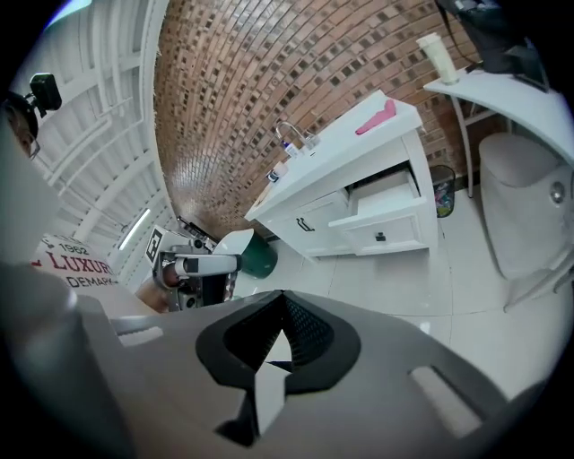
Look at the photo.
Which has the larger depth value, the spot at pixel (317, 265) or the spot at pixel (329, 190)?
The spot at pixel (317, 265)

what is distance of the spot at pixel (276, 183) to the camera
Roughly 1109 millimeters

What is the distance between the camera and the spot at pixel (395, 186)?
Roughly 458 millimeters

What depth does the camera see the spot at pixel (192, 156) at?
Roughly 1457 millimeters

